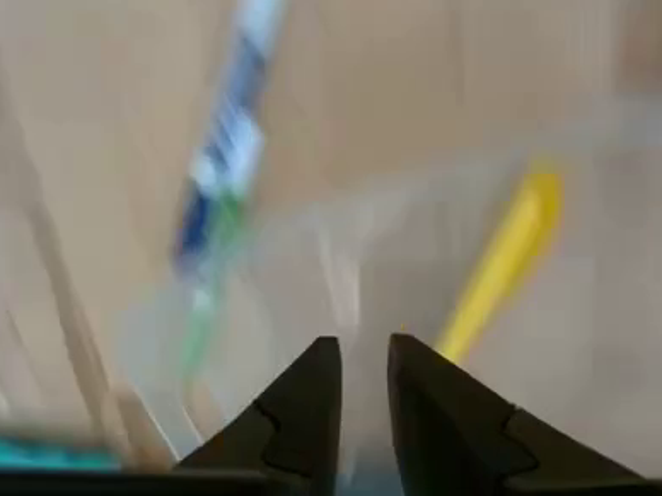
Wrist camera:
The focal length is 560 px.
Would you say the yellow marker is less than 20 centimetres from the gripper's fingertips? Reply YES or NO.
=> YES
